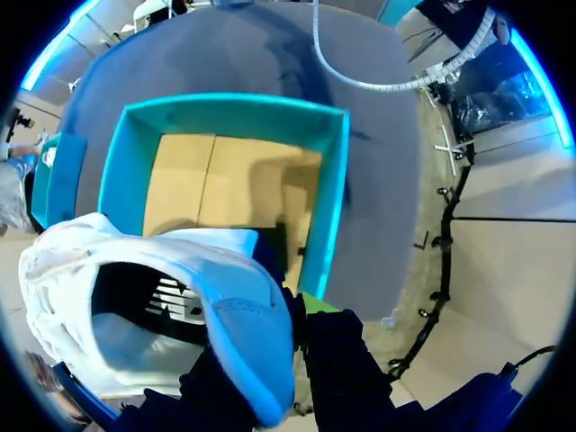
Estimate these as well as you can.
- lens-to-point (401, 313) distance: 45 in
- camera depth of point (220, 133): 13 in
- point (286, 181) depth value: 13 in
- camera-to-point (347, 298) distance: 14 in
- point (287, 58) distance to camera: 13 in
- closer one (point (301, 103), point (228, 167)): Point (301, 103)
